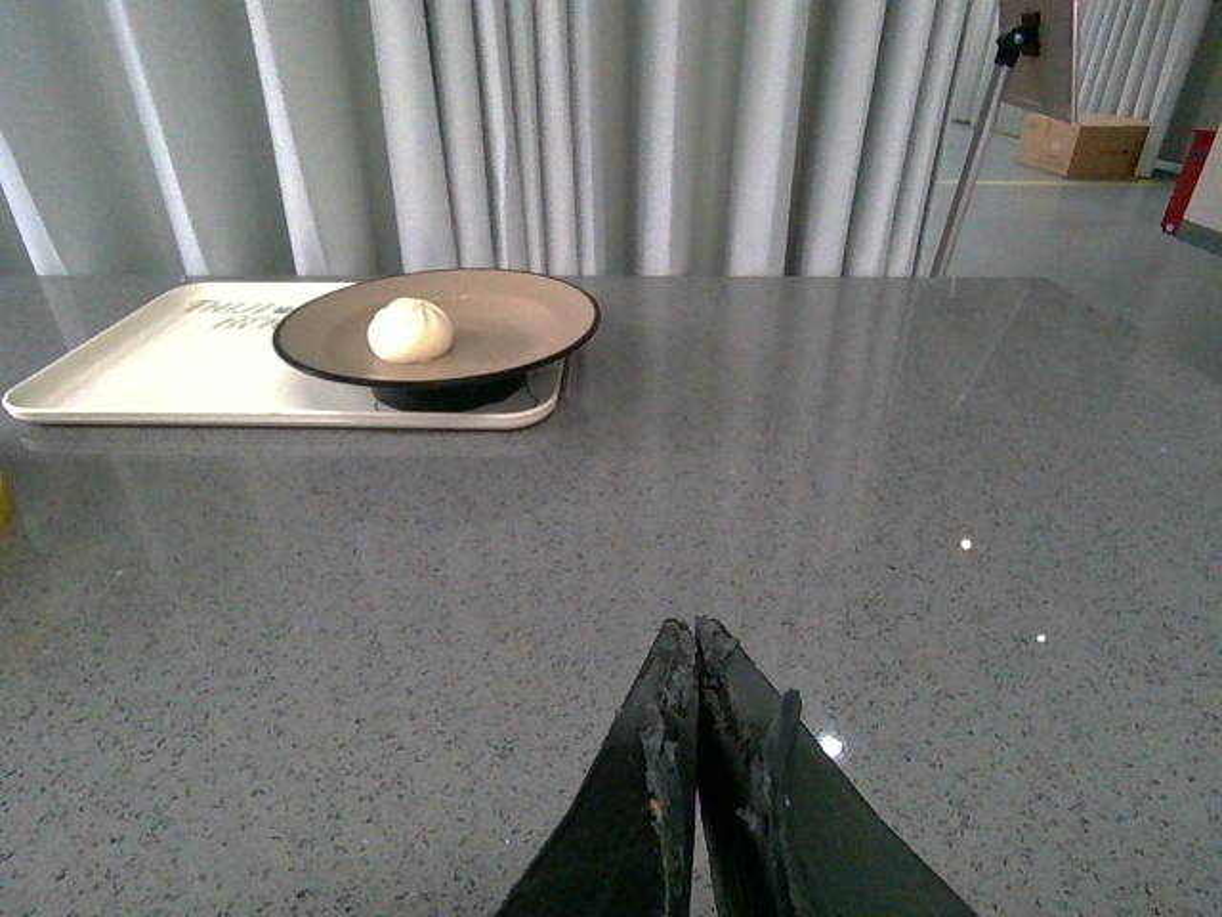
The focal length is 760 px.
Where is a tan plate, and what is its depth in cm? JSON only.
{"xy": [516, 319], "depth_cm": 59.6}
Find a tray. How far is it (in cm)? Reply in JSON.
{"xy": [188, 362], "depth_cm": 59.0}
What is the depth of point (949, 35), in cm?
66.2
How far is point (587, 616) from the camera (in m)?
0.343
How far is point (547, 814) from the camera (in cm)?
25.6
